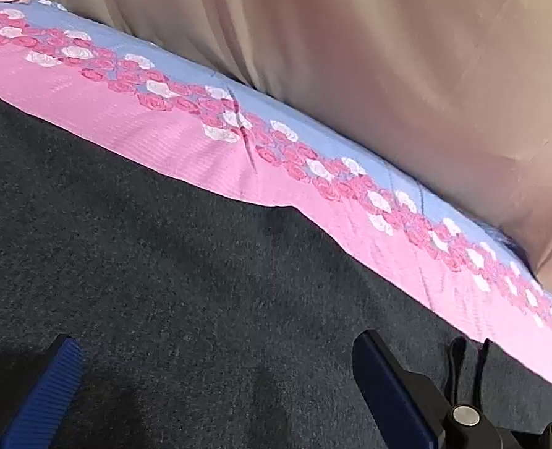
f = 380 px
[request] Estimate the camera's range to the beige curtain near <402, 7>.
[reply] roughly 15.0 inches
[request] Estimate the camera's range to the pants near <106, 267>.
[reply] roughly 5.9 inches
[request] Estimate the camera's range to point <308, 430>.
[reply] roughly 5.8 inches
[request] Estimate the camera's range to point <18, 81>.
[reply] roughly 9.8 inches
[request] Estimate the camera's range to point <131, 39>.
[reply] roughly 18.0 inches
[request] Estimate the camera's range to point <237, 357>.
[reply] roughly 6.2 inches
